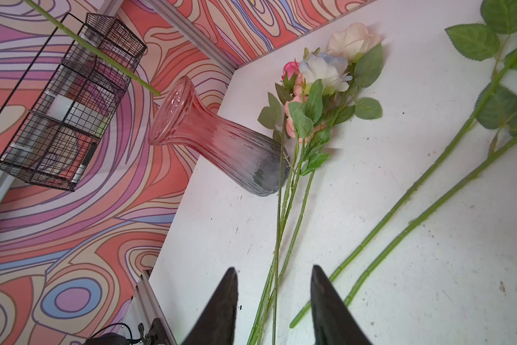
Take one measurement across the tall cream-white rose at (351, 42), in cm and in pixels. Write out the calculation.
Real span ≈ 4.3 cm
Endpoints: (344, 30), (358, 53)
Span in the image = sqrt((358 - 344)^2 + (53 - 30)^2) = 27 px
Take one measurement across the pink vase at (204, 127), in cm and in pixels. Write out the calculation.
Real span ≈ 20.0 cm
Endpoints: (160, 106), (279, 163)
Span in the image = sqrt((279 - 160)^2 + (163 - 106)^2) = 132 px
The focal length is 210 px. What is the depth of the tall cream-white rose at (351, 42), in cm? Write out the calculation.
Distance from the camera = focal length * real span / span in the image = 210 * 4.3 / 27 = 33.4 cm
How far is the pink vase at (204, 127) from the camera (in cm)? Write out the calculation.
Distance from the camera = focal length * real span / span in the image = 210 * 20.0 / 132 = 31.8 cm
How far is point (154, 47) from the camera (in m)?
0.66
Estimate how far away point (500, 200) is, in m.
0.18
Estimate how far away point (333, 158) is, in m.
0.33
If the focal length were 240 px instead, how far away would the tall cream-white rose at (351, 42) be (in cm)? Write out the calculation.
Distance from the camera = focal length * real span / span in the image = 240 * 4.3 / 27 = 38.2 cm
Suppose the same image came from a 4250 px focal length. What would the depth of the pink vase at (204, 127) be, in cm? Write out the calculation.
Distance from the camera = focal length * real span / span in the image = 4250 * 20.0 / 132 = 643.9 cm
